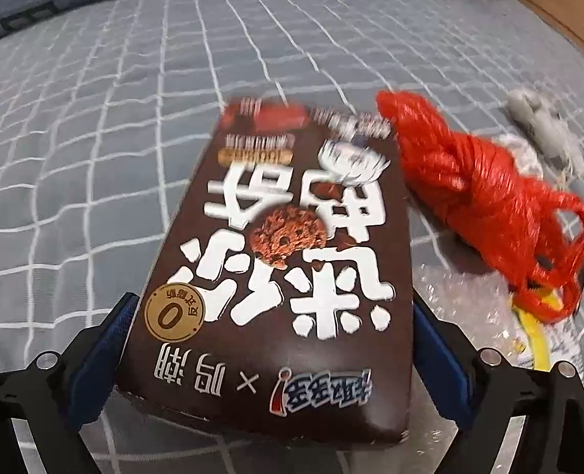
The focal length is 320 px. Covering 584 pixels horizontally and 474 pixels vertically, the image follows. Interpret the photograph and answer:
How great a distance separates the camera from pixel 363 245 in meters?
0.106

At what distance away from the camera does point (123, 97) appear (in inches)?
8.89

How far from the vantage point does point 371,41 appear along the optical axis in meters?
0.321

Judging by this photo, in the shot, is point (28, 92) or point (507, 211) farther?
point (28, 92)

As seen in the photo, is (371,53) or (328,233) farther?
(371,53)

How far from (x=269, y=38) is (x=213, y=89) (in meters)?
0.131

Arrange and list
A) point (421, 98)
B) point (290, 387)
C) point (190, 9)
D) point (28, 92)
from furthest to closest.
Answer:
point (190, 9), point (28, 92), point (421, 98), point (290, 387)

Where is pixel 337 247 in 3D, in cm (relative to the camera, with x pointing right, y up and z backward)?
(1.5, -0.4, -10.6)

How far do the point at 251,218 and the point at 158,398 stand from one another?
0.068 meters

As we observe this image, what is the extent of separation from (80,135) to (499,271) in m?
0.300

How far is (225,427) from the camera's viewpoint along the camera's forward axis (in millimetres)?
73

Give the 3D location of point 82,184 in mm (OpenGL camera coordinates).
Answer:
(-136, 32, -170)

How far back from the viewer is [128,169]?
0.179m

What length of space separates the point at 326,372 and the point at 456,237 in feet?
0.462

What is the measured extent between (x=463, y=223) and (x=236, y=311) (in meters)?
0.131

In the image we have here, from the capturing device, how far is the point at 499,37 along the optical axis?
0.432m

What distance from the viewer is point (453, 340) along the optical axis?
0.263 ft

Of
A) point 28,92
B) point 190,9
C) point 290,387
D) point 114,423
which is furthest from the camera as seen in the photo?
point 190,9

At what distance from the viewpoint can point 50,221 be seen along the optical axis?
0.156 metres

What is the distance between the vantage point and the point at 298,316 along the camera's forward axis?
0.298 ft

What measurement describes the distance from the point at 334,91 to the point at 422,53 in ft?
0.588

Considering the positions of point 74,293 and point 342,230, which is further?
point 74,293

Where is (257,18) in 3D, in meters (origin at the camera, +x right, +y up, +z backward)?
(-0.040, 0.291, -0.345)
